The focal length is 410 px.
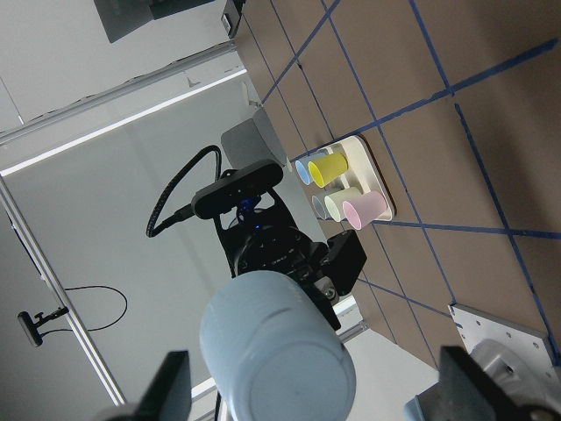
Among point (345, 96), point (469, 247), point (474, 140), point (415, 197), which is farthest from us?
point (345, 96)

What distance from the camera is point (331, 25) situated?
0.83 m

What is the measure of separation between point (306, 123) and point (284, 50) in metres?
0.21

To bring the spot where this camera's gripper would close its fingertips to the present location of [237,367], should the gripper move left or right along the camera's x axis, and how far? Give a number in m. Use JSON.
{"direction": "left", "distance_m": 0.032}

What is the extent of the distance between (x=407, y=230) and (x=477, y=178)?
310 mm

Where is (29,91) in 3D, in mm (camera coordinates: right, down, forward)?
(-1403, -660, 2251)

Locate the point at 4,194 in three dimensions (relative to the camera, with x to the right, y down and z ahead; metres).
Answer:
(-0.882, -0.052, 1.290)

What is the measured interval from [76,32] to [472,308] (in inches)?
93.78

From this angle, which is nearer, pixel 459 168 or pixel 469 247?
pixel 459 168

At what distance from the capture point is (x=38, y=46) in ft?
7.26

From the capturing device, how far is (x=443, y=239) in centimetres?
81.9

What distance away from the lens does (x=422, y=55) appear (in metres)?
0.63

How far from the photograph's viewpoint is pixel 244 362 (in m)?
0.19

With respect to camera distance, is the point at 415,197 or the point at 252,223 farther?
the point at 415,197

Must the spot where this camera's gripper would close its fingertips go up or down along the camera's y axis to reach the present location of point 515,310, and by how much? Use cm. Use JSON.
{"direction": "down", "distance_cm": 11.8}

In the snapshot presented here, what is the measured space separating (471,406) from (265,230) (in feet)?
0.80

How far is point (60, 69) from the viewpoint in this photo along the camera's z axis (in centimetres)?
226.8

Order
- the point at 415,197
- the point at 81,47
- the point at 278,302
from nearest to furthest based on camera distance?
the point at 278,302 → the point at 415,197 → the point at 81,47

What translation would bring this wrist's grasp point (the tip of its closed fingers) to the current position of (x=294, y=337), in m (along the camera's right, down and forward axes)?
(-0.006, 0.002, 0.031)

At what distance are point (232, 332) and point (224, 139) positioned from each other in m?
2.22

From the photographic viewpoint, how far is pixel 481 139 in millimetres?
598

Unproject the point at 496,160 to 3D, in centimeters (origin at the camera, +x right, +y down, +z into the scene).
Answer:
(31.1, -7.3, 59.2)

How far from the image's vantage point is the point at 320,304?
0.831 feet

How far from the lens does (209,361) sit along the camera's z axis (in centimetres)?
22.5

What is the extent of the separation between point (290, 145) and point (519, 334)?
932 mm

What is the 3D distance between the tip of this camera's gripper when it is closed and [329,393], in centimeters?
4.6
